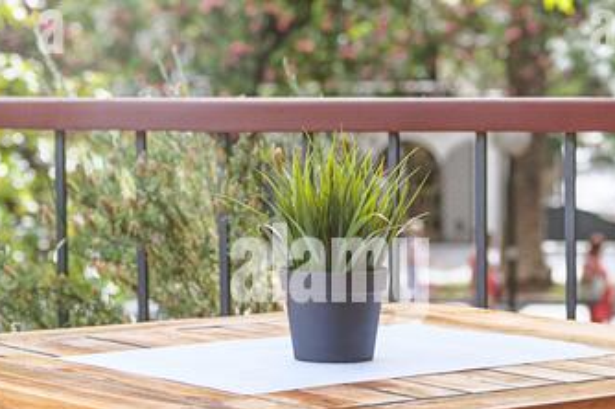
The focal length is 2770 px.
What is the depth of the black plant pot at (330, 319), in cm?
258.3
